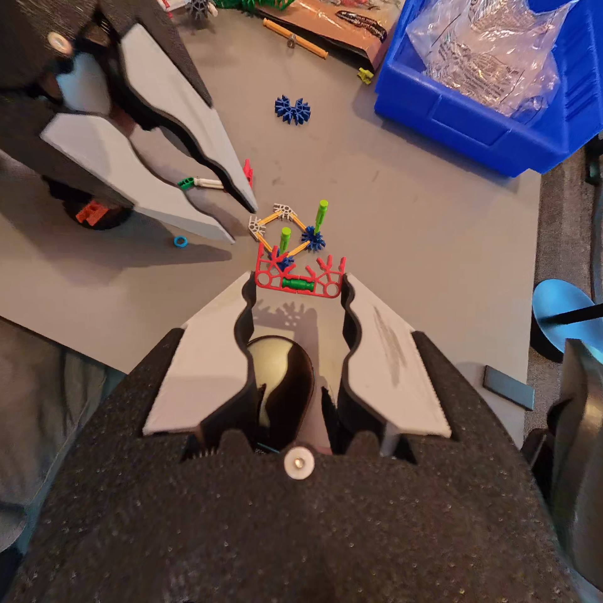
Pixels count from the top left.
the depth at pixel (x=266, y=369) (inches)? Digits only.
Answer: 6.9
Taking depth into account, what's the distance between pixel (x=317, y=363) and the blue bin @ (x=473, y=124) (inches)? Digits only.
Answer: 11.3
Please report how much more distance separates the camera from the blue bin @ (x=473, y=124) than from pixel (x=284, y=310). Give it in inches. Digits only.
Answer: 2.3
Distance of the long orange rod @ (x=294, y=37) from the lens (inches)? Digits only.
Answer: 11.8
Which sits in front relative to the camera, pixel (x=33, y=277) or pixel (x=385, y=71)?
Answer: pixel (x=33, y=277)
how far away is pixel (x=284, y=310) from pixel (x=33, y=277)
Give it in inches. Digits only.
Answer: 6.8
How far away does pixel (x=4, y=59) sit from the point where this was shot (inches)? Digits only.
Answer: 3.7
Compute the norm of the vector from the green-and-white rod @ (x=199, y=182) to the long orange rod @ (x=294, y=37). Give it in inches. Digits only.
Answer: 9.5
